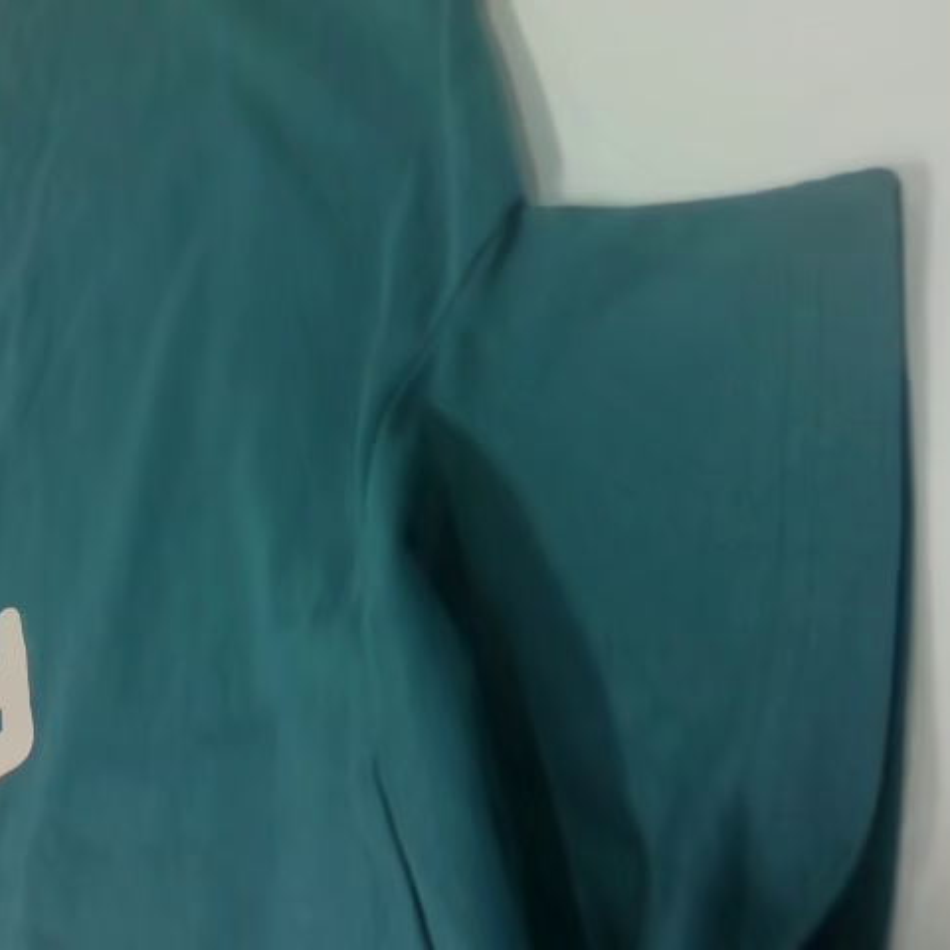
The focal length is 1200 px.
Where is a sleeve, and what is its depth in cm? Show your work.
Location: (658, 543)
Endpoints: (422, 565), (905, 558)
Span in the image = √((905 - 422)² + (565 - 558)²) = 483 px
True span ≈ 9.4 cm
Distance = focal length × true span / span in the image = 1200 × 9.4 / 483 = 23.4 cm
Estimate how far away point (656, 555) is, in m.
0.231
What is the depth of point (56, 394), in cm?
36.3
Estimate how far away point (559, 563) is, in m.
0.242
